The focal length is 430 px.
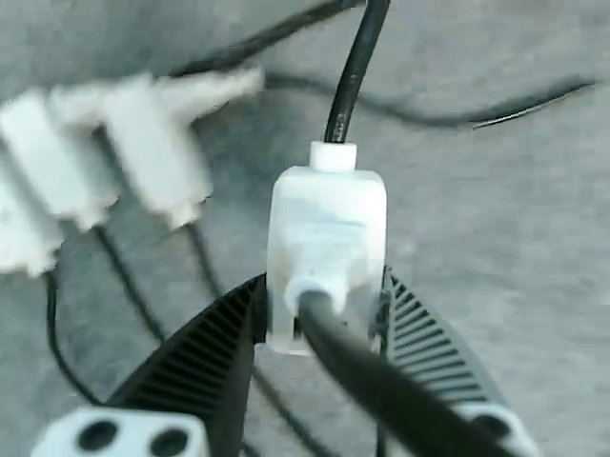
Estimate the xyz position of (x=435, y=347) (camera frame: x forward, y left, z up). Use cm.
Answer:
(9.7, -2.9, -2.7)

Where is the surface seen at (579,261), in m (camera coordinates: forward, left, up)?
(0.190, -0.120, -0.015)

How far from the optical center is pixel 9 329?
346 mm

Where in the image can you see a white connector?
[326,219]

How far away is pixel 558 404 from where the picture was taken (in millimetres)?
199

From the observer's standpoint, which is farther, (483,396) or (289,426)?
(289,426)

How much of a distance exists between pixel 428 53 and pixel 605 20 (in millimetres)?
72

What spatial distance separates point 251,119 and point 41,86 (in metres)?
0.177

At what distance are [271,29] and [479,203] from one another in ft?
0.455

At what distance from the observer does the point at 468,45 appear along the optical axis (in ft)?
0.647

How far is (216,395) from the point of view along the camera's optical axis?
0.291 ft

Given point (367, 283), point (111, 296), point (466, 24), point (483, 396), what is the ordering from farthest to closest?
point (111, 296) → point (466, 24) → point (367, 283) → point (483, 396)

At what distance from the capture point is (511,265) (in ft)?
0.657

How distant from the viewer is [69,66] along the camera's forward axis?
0.294m

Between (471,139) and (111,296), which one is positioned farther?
(111,296)

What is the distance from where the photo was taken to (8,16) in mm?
319

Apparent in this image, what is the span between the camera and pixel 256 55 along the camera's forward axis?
0.235 m

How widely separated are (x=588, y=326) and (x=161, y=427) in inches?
7.50
